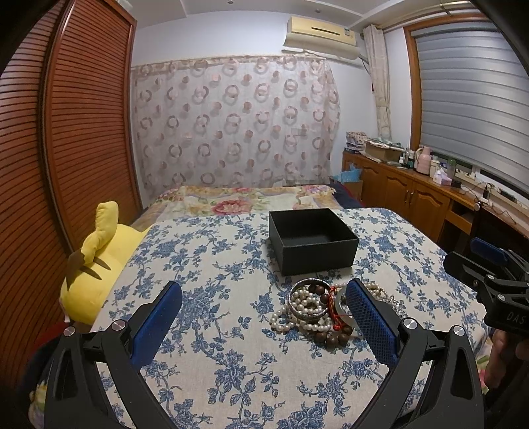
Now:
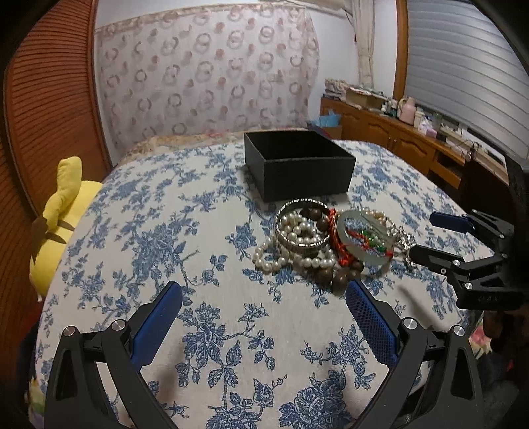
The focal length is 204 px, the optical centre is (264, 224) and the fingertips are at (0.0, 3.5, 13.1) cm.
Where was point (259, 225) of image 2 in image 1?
[277, 296]
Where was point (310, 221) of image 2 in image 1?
[315, 295]
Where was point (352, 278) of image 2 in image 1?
[342, 339]
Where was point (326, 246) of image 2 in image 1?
[325, 315]
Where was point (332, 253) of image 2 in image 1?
[330, 320]
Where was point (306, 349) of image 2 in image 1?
[301, 385]
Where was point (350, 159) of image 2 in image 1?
[354, 240]
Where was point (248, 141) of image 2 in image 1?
[271, 220]
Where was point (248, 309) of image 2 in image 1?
[263, 356]
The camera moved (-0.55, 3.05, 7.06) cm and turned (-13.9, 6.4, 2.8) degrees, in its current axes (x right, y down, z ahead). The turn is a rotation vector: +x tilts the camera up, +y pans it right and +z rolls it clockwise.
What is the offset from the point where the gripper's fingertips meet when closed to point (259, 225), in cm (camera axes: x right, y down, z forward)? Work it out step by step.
Match in image 1: (277, 296)
Lens distortion: too large to triangulate
Estimated depth ≈ 22.3 cm
Right of the camera = (x − centre x) × depth / focal length = (259 − 264) × 22.3 / 204 = -0.5 cm
Down from the camera = (y − centre y) × depth / focal length = (225 − 224) × 22.3 / 204 = 0.1 cm
Offset = (right, down, depth) − fingertips = (-0.5, 0.1, 22.3) − (0.0, 3.5, 13.1) = (-0.5, -3.4, 9.2) cm
Between the fingers? no
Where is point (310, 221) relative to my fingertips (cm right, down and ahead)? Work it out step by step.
Match in image 1: (315, 295)
Lens distortion: too large to triangulate
Estimated depth ≈ 20.4 cm
Right of the camera = (x − centre x) × depth / focal length = (310 − 264) × 20.4 / 204 = 4.6 cm
Down from the camera = (y − centre y) × depth / focal length = (221 − 224) × 20.4 / 204 = -0.3 cm
Offset = (right, down, depth) − fingertips = (4.6, -0.3, 20.4) − (0.0, 3.5, 13.1) = (4.6, -3.8, 7.3) cm
Between the fingers? no
